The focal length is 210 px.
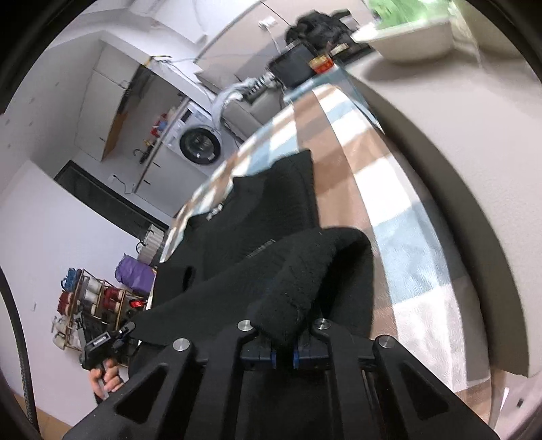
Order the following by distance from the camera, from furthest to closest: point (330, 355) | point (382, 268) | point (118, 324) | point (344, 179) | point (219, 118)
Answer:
point (219, 118) → point (118, 324) → point (344, 179) → point (382, 268) → point (330, 355)

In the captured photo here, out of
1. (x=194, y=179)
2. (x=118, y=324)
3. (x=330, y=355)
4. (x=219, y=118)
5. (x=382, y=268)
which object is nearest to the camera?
(x=330, y=355)

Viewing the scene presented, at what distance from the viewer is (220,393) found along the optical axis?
0.154ft

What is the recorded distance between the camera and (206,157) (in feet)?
7.000

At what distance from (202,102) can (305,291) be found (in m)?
2.308

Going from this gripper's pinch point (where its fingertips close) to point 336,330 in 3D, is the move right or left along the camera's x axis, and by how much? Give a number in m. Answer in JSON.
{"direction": "right", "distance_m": 0.024}

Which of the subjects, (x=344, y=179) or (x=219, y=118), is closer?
(x=344, y=179)

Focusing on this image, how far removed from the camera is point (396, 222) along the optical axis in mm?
129

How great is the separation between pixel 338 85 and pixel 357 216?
0.942 meters

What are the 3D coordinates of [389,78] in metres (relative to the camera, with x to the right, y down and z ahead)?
(0.108, -0.154, 0.138)

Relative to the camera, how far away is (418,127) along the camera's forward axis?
3.69 inches

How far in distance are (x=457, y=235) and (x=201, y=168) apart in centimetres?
256.0

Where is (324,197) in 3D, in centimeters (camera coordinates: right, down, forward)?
(4.5, -3.7, 19.6)

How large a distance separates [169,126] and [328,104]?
2.237 metres

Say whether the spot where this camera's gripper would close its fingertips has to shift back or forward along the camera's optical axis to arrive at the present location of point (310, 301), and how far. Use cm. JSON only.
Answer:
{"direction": "back", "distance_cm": 3.2}

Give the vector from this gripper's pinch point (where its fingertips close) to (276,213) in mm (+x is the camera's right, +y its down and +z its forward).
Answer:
(-3, -59, 88)

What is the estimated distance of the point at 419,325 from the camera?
88 millimetres

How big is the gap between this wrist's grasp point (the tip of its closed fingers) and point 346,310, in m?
0.044

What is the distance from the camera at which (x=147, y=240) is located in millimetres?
1511

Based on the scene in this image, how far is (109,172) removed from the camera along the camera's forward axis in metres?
2.346

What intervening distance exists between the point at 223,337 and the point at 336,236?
0.282 feet

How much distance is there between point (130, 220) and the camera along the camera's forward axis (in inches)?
101.96

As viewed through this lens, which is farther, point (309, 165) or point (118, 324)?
point (118, 324)

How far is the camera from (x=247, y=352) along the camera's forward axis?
72 millimetres

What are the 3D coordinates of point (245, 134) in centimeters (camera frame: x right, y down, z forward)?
(-31.3, -93.7, 176.5)

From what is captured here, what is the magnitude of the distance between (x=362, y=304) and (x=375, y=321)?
14 millimetres
